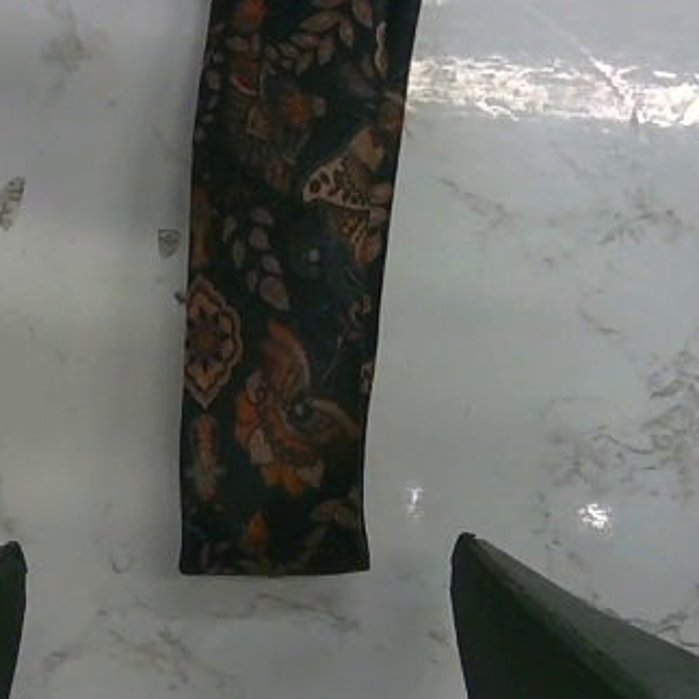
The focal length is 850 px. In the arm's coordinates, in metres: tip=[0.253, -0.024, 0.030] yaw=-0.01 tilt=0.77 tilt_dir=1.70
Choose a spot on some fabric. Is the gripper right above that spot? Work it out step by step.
Fabric: at (312, 14)
Where the gripper would land: (237, 561)
Offset right in the image ≈ 0.013 m
Offset up in the image ≈ 0.094 m
Image right, in the arm's axes = (cos(yaw), sin(yaw)) = (cos(-0.01), sin(-0.01)) = (1.000, -0.010)
Image up, in the arm's axes = (-sin(yaw), cos(yaw)) = (0.010, 1.000)
Move = offset right * image right + offset up * image up = 0.013 * (1.000, -0.010) + 0.094 * (0.010, 1.000) = (0.014, 0.094) m
New position = tip + move = (0.253, -0.024) + (0.014, 0.094) = (0.267, 0.070) m
Distance to move = sqrt(0.014^2 + 0.094^2) = 0.095 m
Lined up (within 0.02 m)? 0.095 >= 0.02, so no
